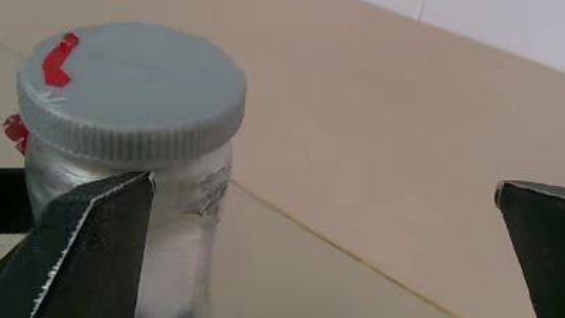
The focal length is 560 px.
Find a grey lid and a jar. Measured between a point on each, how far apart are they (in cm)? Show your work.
Grey lid: at (154, 94), depth ≈ 11.6 cm
Jar: at (118, 98), depth ≈ 11.3 cm
Gap in the image plane ≈ 0.6 cm
Depth gap = 11.6 − 11.3 = 0.3 cm
Straight-line distance = √(gap in the image plane² + depth gap²) = √(0.6² + 0.3²) = 0.7 cm
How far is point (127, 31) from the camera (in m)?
0.140
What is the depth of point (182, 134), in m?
0.109
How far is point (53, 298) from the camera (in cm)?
6.0
